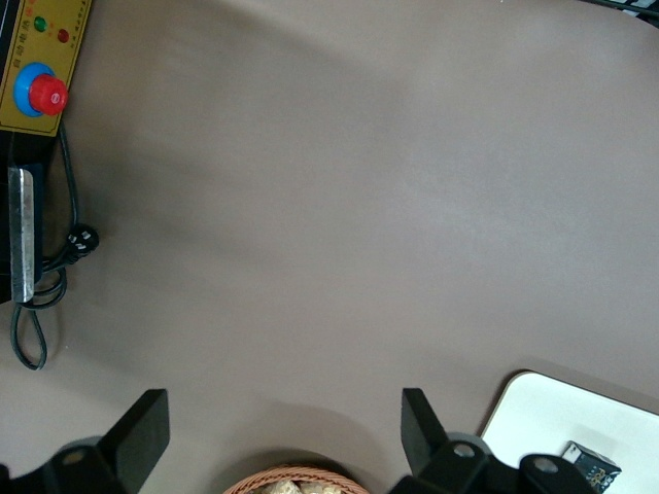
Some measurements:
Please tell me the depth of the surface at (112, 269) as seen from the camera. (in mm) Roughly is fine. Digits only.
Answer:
524
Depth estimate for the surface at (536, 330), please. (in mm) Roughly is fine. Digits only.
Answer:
515
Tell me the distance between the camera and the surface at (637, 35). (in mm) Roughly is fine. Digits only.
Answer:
451
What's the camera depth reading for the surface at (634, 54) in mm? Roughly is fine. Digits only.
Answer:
455
